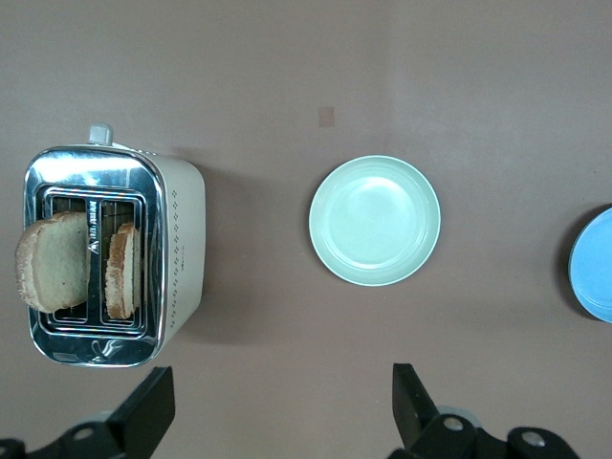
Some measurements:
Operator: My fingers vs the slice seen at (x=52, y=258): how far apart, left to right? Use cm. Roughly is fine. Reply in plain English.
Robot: For the slice seen at (x=52, y=258): 25 cm to the left.
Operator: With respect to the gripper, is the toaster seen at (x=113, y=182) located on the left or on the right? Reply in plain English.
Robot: Hmm, left.
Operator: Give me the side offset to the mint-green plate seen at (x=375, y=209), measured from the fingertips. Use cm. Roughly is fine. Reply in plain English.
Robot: 11 cm to the right or so.
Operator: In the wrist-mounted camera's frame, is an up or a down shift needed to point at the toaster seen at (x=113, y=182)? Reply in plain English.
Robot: Should be up.
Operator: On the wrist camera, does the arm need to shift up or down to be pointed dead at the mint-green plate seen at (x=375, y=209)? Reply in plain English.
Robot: In the picture, up.
